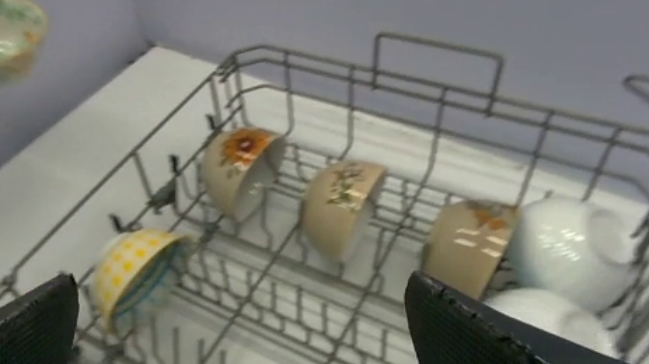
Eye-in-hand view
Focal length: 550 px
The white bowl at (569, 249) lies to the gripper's right.
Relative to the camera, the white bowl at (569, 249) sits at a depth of 488 millimeters.
